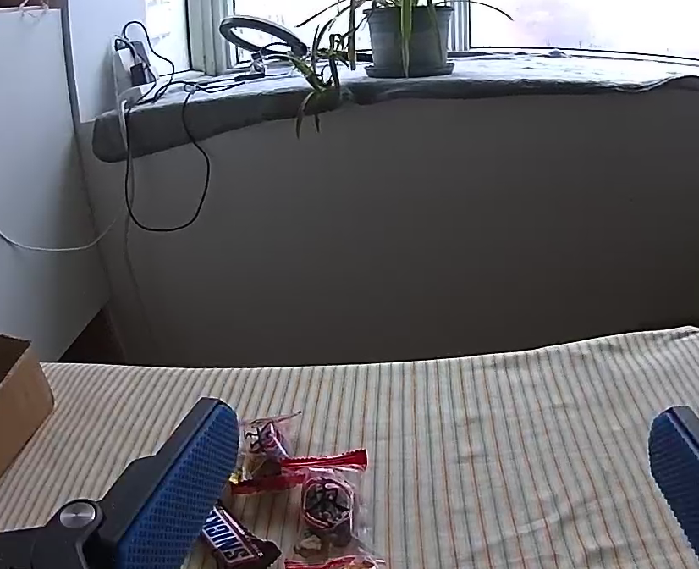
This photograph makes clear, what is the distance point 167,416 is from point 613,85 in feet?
2.364

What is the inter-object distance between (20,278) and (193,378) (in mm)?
409

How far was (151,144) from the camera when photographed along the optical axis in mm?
773

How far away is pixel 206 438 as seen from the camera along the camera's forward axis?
0.336 feet

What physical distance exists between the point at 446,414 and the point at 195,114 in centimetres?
60.2

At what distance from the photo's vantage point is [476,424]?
36.0 centimetres

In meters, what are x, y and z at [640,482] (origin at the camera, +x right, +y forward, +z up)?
(0.181, 0.280, -0.131)

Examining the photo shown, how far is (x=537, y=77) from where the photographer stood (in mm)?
689

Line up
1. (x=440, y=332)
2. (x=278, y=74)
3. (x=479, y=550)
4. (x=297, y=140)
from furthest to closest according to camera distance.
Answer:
1. (x=278, y=74)
2. (x=440, y=332)
3. (x=297, y=140)
4. (x=479, y=550)

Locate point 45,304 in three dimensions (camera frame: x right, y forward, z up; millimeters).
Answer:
(-474, 708, -35)

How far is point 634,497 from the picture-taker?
0.891 ft

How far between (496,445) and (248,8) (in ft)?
4.735

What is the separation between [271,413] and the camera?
39.7cm

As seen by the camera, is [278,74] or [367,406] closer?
[367,406]

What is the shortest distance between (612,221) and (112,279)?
34.02 inches

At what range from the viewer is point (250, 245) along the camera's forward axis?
0.820m

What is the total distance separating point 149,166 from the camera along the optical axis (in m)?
0.787

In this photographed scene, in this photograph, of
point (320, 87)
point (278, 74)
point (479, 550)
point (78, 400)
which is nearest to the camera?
point (479, 550)

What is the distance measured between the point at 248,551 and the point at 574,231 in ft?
2.264

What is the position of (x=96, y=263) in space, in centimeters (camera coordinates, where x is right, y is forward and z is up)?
(-45.6, 85.4, 3.2)

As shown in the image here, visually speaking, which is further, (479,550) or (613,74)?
(613,74)

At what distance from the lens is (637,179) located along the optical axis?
72.2 centimetres
